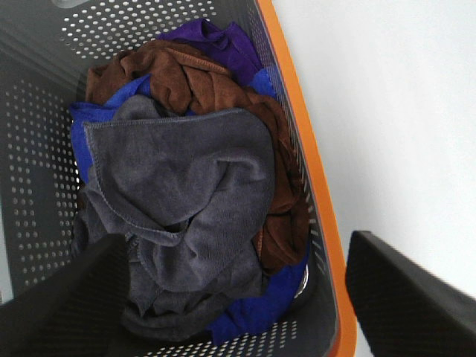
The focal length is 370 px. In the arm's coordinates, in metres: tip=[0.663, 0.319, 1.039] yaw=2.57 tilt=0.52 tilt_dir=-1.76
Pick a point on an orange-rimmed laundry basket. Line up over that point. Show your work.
Orange-rimmed laundry basket: pixel (52, 39)
Where the gripper would land: (282, 225)
Error right in the picture ≈ -0.243 m
Error up in the picture ≈ 0.192 m
Picture right, in the arm's axes = (cos(yaw), sin(yaw)) = (cos(2.57), sin(2.57)) = (-0.841, 0.541)
Picture up, in the arm's axes = (-sin(yaw), cos(yaw)) = (-0.541, -0.841)
Move = error right * picture right + error up * picture up = -0.243 * (-0.841, 0.541) + 0.192 * (-0.541, -0.841) = (0.100, -0.293) m
Goal = tip + move = (0.663, 0.319) + (0.100, -0.293) = (0.763, 0.026) m
Length of the move = sqrt(0.100^2 + (-0.293)^2) = 0.310 m
Lined up before the move (within 0.02 m)? 0.310 >= 0.02, so no
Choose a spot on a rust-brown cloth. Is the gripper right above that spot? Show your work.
Rust-brown cloth: pixel (187, 79)
Where the gripper would land: (282, 225)
Error right in the picture ≈ -0.106 m
Error up in the picture ≈ 0.156 m
Picture right, in the arm's axes = (cos(yaw), sin(yaw)) = (cos(2.57), sin(2.57)) = (-0.841, 0.541)
Picture up, in the arm's axes = (-sin(yaw), cos(yaw)) = (-0.541, -0.841)
Move = error right * picture right + error up * picture up = -0.106 * (-0.841, 0.541) + 0.156 * (-0.541, -0.841) = (0.005, -0.189) m
Goal = tip + move = (0.663, 0.319) + (0.005, -0.189) = (0.668, 0.130) m
Length of the move = sqrt(0.005^2 + (-0.189)^2) = 0.189 m
Lined up (within 0.02 m)? 0.189 >= 0.02, so no
